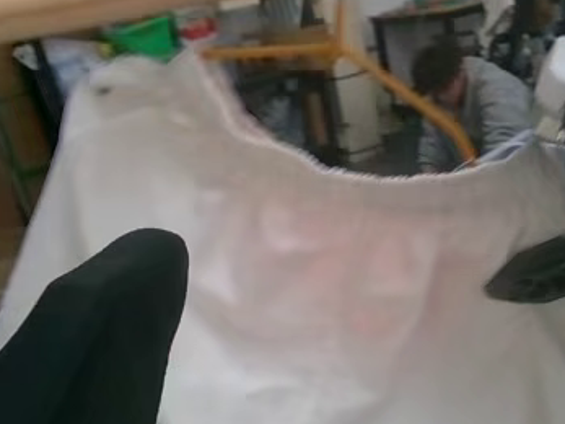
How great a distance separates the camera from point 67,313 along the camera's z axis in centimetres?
7.3

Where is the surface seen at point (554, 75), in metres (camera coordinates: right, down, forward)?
(0.108, -0.054, 0.246)

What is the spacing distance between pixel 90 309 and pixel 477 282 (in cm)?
26.3

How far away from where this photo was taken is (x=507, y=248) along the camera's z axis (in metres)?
0.300

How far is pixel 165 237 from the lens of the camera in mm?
105

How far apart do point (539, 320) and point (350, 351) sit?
9.6 centimetres

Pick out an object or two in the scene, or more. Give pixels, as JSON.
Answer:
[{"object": "wire hanger", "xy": [337, 48]}]

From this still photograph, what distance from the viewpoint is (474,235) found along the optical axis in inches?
11.98

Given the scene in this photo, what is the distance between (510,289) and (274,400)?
12.5 cm

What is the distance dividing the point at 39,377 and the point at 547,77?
0.238m

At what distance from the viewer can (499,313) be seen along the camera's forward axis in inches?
12.28

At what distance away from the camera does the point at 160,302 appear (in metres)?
0.093

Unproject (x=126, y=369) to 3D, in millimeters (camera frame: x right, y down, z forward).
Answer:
(-18, 19, 79)

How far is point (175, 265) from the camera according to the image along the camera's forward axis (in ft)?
0.330

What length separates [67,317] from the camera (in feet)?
0.239
